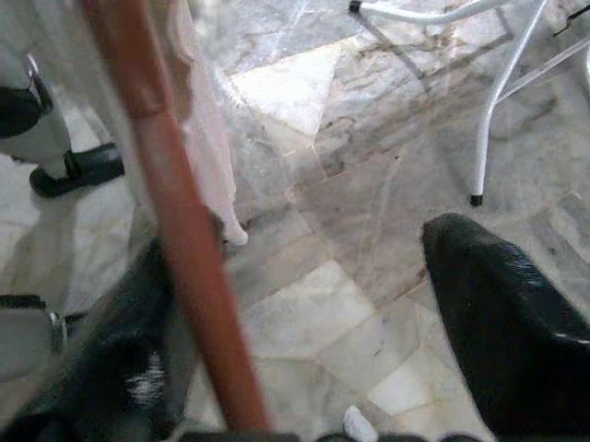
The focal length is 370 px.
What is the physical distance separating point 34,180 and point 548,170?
1.16 metres

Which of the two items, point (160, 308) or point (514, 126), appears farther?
point (514, 126)

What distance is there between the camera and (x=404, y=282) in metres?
0.81

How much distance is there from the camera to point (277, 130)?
819mm

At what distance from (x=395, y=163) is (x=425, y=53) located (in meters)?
0.33

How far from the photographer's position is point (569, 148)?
39.09 inches

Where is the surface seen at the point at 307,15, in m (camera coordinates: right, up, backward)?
(0.034, 0.487, -0.902)

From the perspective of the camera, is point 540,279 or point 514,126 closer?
point 540,279

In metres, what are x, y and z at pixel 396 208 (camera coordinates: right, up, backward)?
(0.232, 0.019, -0.845)

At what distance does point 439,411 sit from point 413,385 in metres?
0.08

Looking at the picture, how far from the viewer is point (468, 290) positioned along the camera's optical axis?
0.07 metres

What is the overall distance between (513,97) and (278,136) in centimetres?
65.3

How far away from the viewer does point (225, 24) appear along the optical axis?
33.27 inches

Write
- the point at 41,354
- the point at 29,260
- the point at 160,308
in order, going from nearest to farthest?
the point at 160,308 < the point at 41,354 < the point at 29,260

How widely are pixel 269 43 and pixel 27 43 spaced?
489 millimetres

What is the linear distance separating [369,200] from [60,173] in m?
0.60

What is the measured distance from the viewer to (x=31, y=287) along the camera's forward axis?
670 mm

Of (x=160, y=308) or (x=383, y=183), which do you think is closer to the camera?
(x=160, y=308)

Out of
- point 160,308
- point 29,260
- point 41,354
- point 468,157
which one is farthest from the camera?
point 468,157

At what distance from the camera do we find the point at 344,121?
86.3cm

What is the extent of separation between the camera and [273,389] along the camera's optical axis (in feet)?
2.35

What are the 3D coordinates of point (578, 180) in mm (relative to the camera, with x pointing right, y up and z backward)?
(746, 98, -978)

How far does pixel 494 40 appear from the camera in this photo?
1016 millimetres
